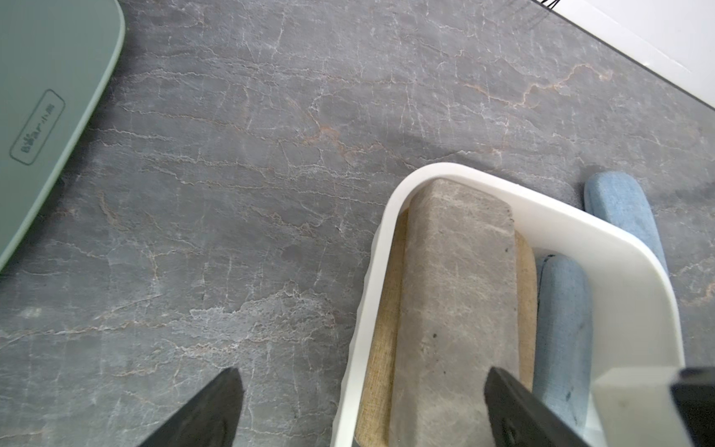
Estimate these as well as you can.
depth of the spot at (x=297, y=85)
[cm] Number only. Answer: 24.6
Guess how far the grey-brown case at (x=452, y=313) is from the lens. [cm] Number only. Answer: 15.5
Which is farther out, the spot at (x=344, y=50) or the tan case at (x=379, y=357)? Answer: spot at (x=344, y=50)
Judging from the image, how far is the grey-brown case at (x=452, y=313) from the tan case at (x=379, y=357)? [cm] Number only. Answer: 5.6
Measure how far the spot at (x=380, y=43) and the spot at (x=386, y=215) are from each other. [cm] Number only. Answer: 20.4
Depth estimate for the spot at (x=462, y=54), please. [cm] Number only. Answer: 30.9
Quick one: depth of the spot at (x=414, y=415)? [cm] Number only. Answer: 13.8
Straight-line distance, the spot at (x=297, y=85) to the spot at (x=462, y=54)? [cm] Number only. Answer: 19.4
